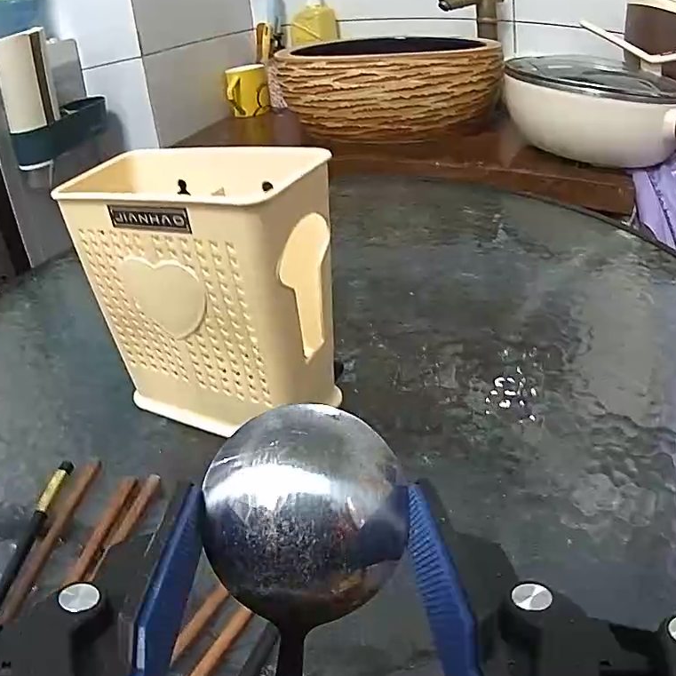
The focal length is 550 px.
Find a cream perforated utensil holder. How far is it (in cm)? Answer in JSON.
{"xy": [205, 249], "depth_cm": 24.1}
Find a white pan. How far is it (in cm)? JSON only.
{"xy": [600, 112], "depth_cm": 56.4}
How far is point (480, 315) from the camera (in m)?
0.402
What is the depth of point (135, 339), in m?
0.320
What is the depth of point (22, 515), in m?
0.291
